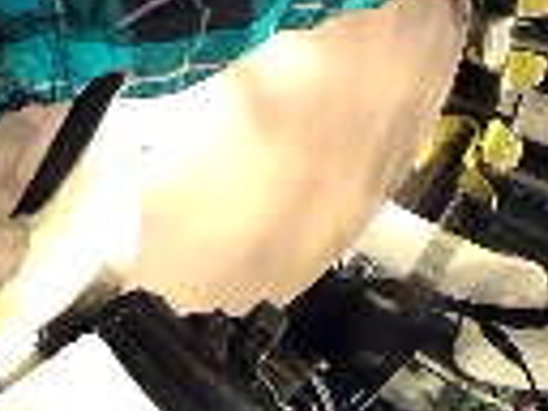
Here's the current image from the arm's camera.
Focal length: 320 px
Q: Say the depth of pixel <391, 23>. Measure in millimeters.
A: approx. 244 millimeters
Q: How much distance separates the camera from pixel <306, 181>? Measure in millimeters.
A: approx. 268 millimeters
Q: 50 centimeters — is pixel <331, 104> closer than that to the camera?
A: yes
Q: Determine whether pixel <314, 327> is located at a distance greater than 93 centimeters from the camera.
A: no
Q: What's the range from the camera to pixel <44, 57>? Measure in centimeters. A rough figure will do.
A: approx. 7 centimeters
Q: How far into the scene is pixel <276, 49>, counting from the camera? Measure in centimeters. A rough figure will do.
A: approx. 17 centimeters
